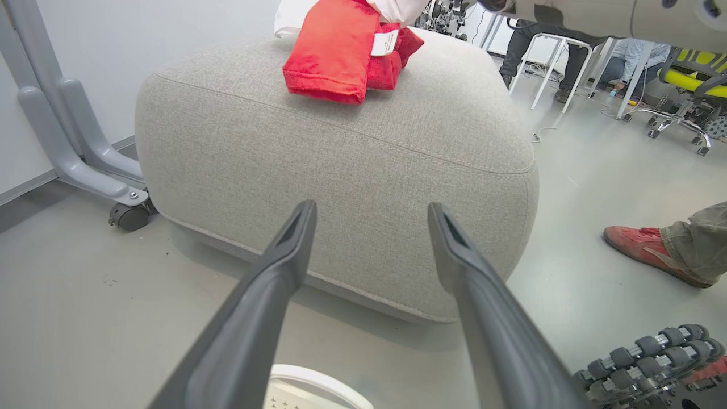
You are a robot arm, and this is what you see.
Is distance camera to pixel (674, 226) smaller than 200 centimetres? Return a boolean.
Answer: True
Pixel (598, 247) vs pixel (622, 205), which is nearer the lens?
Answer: Pixel (598, 247).
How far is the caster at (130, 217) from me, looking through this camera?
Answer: 52.9 centimetres.
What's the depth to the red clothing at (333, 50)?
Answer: 29.8 centimetres.
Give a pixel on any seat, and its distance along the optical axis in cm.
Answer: (341, 165), 30.1 centimetres
